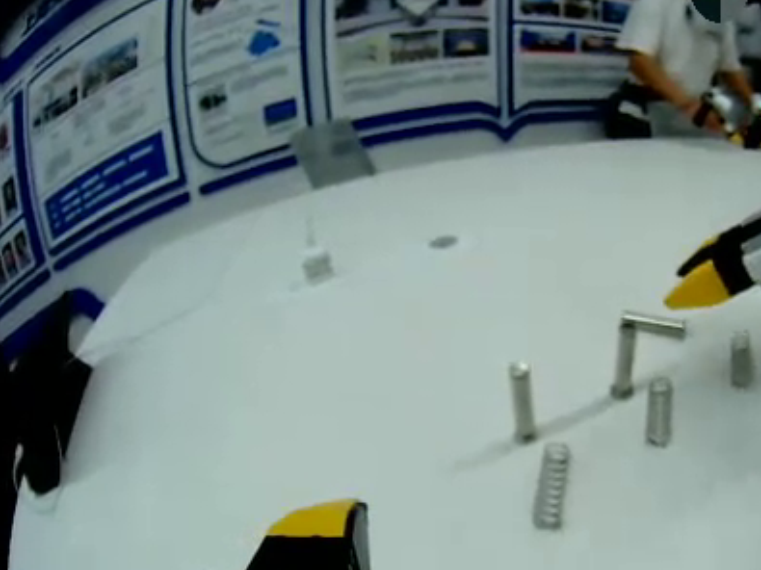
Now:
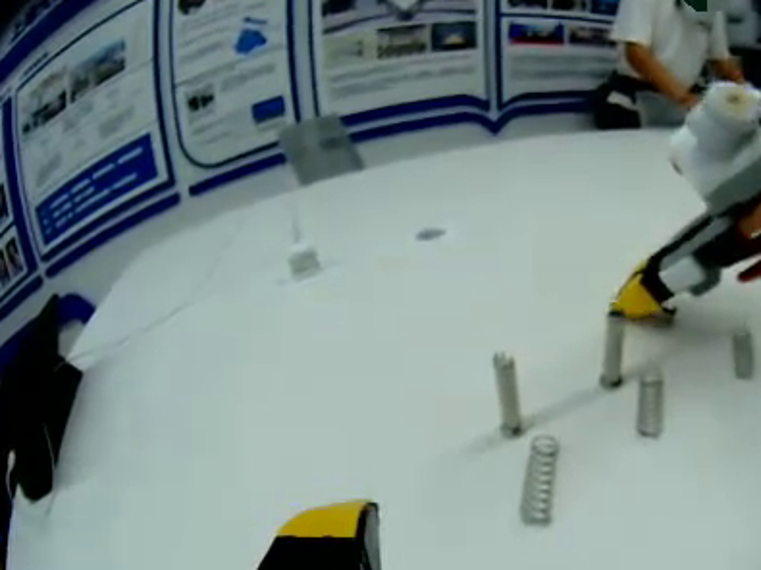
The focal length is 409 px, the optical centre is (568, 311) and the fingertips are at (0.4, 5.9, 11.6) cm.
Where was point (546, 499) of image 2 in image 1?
[558, 505]
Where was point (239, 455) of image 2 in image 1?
[249, 457]
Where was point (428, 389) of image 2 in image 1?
[441, 397]
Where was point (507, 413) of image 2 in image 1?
[521, 421]
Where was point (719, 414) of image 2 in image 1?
[729, 424]
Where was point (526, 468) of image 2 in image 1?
[538, 475]
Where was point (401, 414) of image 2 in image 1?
[414, 421]
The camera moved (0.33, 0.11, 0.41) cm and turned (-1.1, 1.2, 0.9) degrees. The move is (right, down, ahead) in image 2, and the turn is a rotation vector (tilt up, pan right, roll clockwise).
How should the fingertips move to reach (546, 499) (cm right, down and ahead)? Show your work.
In image 1: (558, 505)
Lens distortion: too large to triangulate
Depth by eye ≈ 20.5 cm
Right of the camera ≈ -1.2 cm
Down from the camera ≈ 10.2 cm
Offset = (right, down, depth) - fingertips = (-1.2, 10.2, 20.5) - (0.4, 5.9, 11.6) = (-1.6, 4.3, 8.9) cm
If I closed now, would that point be between the fingertips? no
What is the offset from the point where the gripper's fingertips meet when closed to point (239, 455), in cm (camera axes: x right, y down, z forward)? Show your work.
In image 1: (249, 457)
Lens distortion: too large to triangulate
Depth by eye ≈ 20.8 cm
Right of the camera ≈ -23.5 cm
Down from the camera ≈ 10.3 cm
Offset = (right, down, depth) - fingertips = (-23.5, 10.3, 20.8) - (0.4, 5.9, 11.6) = (-23.9, 4.4, 9.2) cm
If I closed now, would that point be between the fingertips? no
